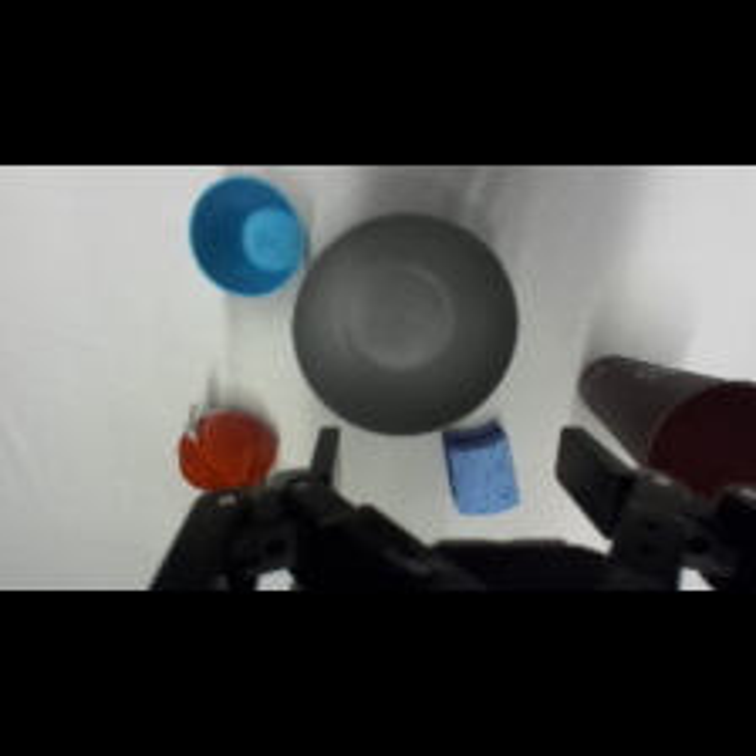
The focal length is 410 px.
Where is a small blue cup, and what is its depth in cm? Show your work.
Pixel: (248, 237)
Edges: (208, 275), (284, 199)
Size in pixels = sqrt((284 - 208)**2 + (275 - 199)**2) = 107 px
Real size ~ 9.0 cm
Distance = focal length * real size / size in pixels = 410 * 9.0 / 107 = 34.5 cm
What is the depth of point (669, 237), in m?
0.36
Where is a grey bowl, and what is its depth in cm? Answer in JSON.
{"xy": [406, 322], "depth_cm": 37.9}
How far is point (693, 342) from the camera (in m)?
0.39
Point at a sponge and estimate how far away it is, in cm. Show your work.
Pixel: (480, 467)
Edges: (473, 431), (489, 514)
Size in pixels = sqrt((489 - 473)**2 + (514 - 431)**2) = 85 px
Real size ~ 8.0 cm
Distance = focal length * real size / size in pixels = 410 * 8.0 / 85 = 38.6 cm
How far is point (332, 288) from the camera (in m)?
0.35
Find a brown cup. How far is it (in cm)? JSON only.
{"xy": [676, 423], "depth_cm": 33.6}
